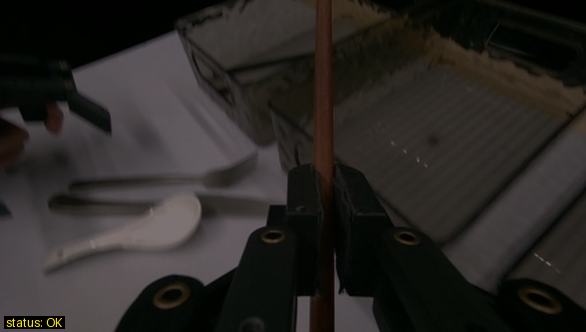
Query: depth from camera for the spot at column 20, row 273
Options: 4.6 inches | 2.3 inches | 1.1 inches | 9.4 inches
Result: 9.4 inches
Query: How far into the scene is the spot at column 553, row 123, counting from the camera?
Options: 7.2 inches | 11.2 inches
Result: 11.2 inches
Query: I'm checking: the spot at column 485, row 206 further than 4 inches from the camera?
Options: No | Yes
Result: Yes
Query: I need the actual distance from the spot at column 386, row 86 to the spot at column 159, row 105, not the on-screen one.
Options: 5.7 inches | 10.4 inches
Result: 10.4 inches
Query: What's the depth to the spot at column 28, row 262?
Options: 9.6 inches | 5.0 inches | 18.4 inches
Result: 9.6 inches
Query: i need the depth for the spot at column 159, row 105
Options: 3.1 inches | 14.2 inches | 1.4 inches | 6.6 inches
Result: 14.2 inches
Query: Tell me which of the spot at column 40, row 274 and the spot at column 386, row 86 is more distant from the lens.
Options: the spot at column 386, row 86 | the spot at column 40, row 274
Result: the spot at column 386, row 86
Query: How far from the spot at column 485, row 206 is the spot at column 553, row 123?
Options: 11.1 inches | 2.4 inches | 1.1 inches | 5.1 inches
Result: 5.1 inches
